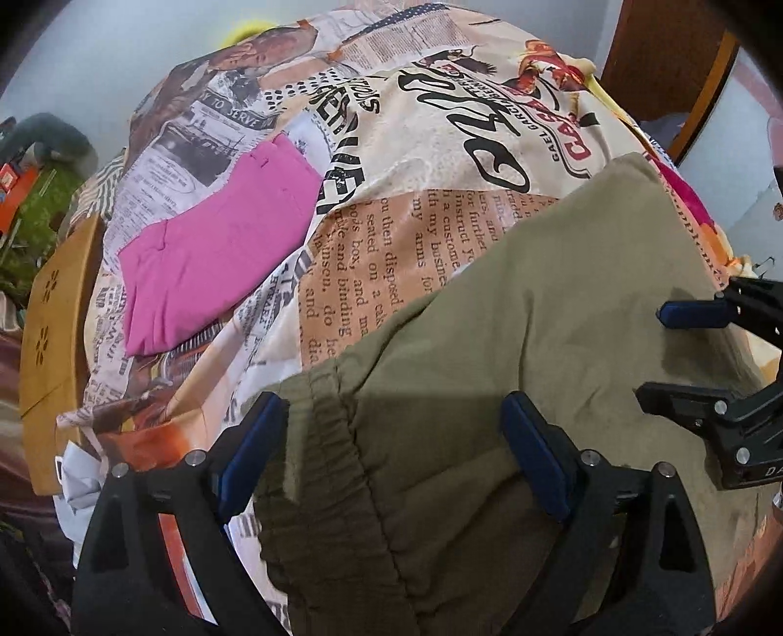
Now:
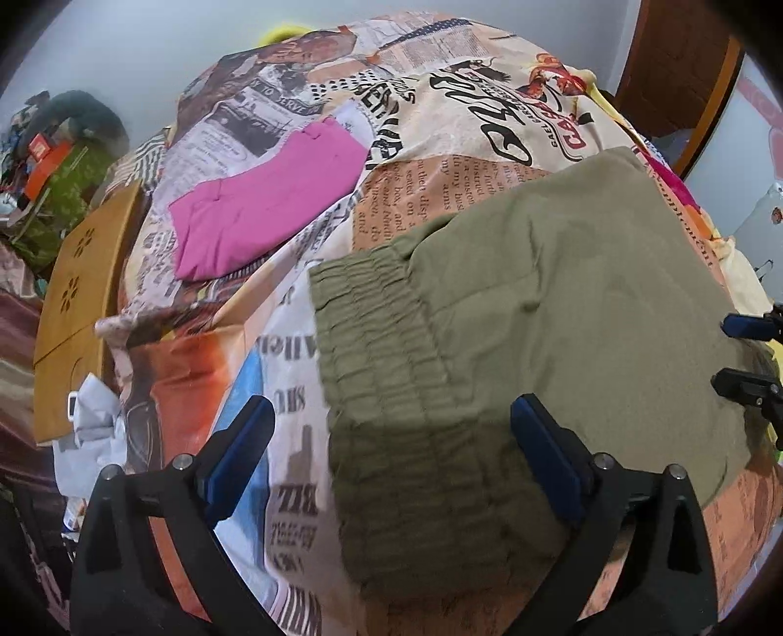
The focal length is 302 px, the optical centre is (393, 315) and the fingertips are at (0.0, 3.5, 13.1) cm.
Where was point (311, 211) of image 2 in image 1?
[260, 267]
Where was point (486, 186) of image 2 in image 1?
[472, 227]
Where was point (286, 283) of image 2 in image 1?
[238, 363]
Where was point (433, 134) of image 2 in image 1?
[401, 161]
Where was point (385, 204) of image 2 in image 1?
[341, 269]
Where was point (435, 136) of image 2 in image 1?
[404, 164]
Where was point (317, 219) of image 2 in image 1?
[262, 287]
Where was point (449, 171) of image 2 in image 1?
[423, 215]
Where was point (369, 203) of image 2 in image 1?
[319, 272]
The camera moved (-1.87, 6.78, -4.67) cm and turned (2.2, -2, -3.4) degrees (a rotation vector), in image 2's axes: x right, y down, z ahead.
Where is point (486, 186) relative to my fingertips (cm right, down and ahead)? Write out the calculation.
Match in image 1: (472, 227)
Lens distortion: too large to triangulate
Depth ≈ 25.0 cm
Right of the camera ≈ 8.6 cm
Down from the camera ≈ -11.9 cm
Offset = (right, down, depth) - fingertips = (8.6, -11.9, 25.0) - (0.0, 3.5, 13.1) = (8.6, -15.4, 11.9) cm
Is that point where the fingertips would close? no
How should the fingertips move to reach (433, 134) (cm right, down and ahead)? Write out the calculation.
Match in image 1: (401, 161)
Lens distortion: too large to triangulate
Depth ≈ 24.8 cm
Right of the camera ≈ 3.8 cm
Down from the camera ≈ -17.1 cm
Offset = (right, down, depth) - fingertips = (3.8, -17.1, 24.8) - (0.0, 3.5, 13.1) = (3.8, -20.6, 11.7) cm
Is that point where the fingertips would close? no
